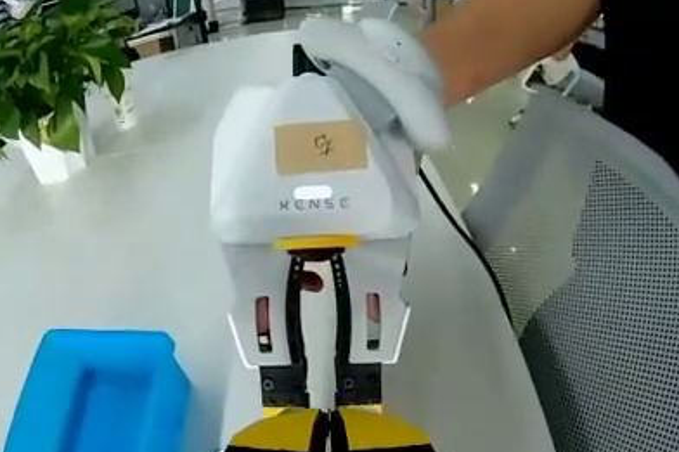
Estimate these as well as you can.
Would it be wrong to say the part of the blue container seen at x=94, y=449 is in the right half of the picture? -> yes
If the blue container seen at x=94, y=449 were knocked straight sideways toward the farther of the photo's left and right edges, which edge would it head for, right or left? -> right
